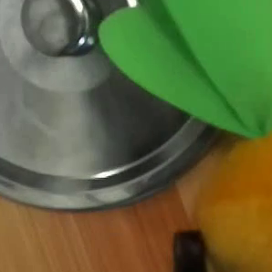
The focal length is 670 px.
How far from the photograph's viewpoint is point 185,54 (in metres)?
0.17

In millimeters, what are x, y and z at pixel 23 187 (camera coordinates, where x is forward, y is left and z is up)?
(189, 31, -15)

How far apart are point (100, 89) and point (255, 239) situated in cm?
6.1

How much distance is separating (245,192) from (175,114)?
36 millimetres

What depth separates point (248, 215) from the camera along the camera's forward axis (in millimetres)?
151

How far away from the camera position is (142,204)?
0.19 metres

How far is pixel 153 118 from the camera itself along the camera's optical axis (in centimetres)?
18.1

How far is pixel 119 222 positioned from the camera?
0.19 meters

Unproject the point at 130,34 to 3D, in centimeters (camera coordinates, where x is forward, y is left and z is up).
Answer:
(17.3, 0.1, 2.5)

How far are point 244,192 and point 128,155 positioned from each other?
0.136ft

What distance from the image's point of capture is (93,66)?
0.18 meters

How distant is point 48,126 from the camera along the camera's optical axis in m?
0.19

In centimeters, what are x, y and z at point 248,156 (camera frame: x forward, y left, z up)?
(15.9, -2.7, -0.5)

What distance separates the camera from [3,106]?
18.9 centimetres

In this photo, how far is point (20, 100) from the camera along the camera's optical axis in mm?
188
